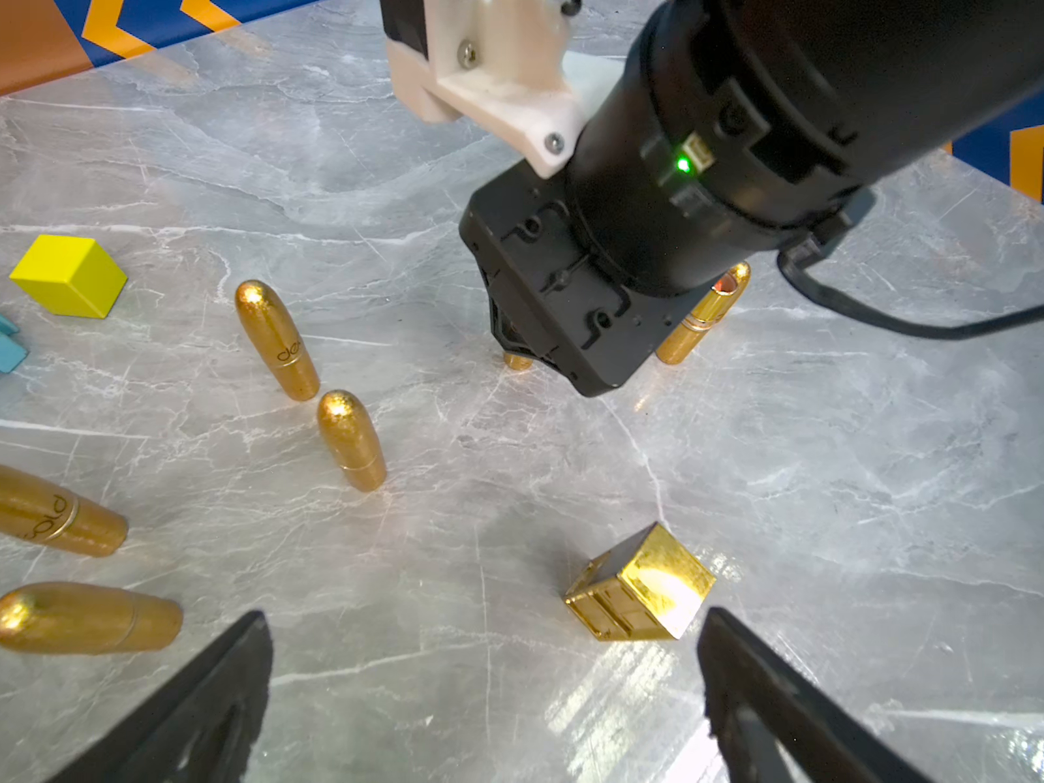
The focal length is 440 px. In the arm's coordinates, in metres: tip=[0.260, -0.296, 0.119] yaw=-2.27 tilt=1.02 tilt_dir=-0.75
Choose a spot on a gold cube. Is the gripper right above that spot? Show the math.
Gold cube: at (642, 586)
Spot straight below the gripper: (467, 649)
Gap right in the image ≈ 0.048 m
Gap up in the image ≈ 0.013 m
Image right, in the arm's axes = (cos(yaw), sin(yaw)) = (cos(-2.27), sin(-2.27)) = (-0.644, -0.765)
Image up, in the arm's axes = (-sin(yaw), cos(yaw)) = (0.765, -0.644)
Move = gap right × image right + gap up × image up = 0.048 × (-0.644, -0.765) + 0.013 × (0.765, -0.644) = (-0.021, -0.045) m
New position = tip + move = (0.260, -0.296) + (-0.021, -0.045) = (0.239, -0.341) m
Length of the move = √((-0.021)² + (-0.045)²) = 0.050 m
Lined up (within 0.02 m)? 0.050 ≥ 0.02, so no
